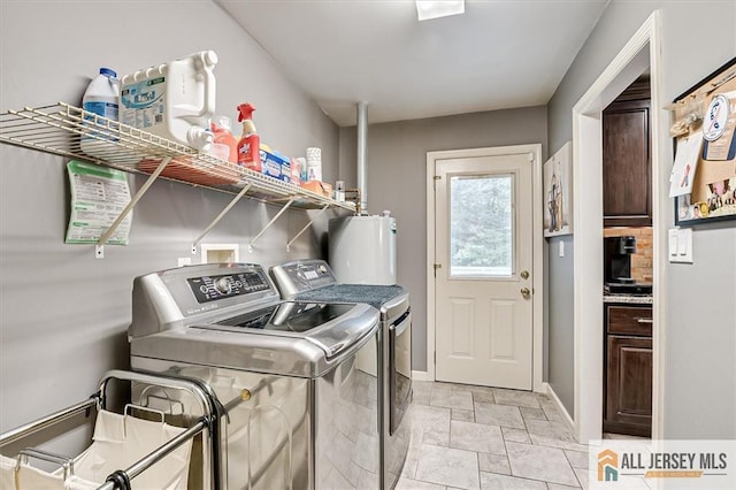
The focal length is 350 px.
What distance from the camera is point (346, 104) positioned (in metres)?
2.96

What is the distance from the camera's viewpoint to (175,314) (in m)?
1.10

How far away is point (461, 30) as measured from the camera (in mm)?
1961

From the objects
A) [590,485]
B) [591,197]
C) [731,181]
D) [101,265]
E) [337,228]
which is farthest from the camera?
[337,228]

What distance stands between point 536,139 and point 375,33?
177cm

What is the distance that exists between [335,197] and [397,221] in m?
1.07

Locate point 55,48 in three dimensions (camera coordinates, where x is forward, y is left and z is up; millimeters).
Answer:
(1003, 893, 561)

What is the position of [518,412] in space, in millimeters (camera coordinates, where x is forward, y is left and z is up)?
(2627, -1124, -1253)

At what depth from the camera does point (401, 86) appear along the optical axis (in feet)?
8.66

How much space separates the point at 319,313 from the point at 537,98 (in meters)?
2.62

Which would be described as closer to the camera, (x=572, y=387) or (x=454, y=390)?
(x=572, y=387)

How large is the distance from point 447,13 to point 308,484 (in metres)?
2.04

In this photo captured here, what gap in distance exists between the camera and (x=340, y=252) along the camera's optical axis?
8.74 ft

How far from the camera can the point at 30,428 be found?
824 mm

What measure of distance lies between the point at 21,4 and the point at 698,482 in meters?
2.37

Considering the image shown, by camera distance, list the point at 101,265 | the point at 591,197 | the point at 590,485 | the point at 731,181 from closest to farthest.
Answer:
the point at 731,181
the point at 101,265
the point at 590,485
the point at 591,197

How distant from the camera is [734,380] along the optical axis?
934 millimetres

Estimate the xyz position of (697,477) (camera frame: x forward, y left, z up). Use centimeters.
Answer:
(110, -103, -73)

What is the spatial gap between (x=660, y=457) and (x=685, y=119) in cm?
118

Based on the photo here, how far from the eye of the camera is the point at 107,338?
1.14 metres

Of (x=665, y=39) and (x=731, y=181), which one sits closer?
(x=731, y=181)

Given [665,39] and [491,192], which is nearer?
[665,39]

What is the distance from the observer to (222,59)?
1.73m
